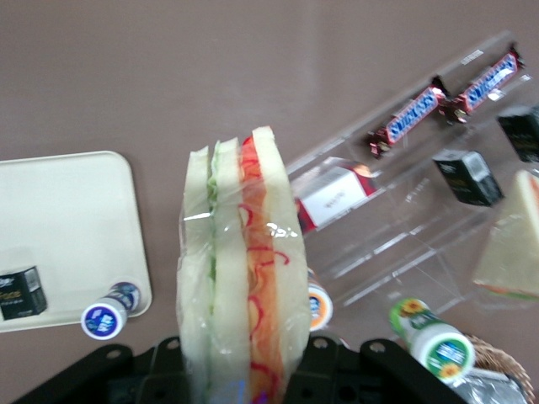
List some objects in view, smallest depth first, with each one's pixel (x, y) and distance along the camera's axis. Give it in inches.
white bottle: [441, 348]; 12.3 in
white bottle: [321, 304]; 14.3 in
black small box: [466, 173]; 15.0 in
black small box: [520, 124]; 15.4 in
white bottle: [103, 320]; 17.4 in
Snickers chocolate bar: [457, 108]; 18.3 in
Snickers chocolate bar: [380, 141]; 18.4 in
black small box: [21, 293]; 19.1 in
white plastic tray: [74, 218]; 19.7 in
silver plastic package: [479, 386]; 20.0 in
brown wicker basket: [488, 357]; 21.1 in
clear plastic tray: [412, 236]; 21.1 in

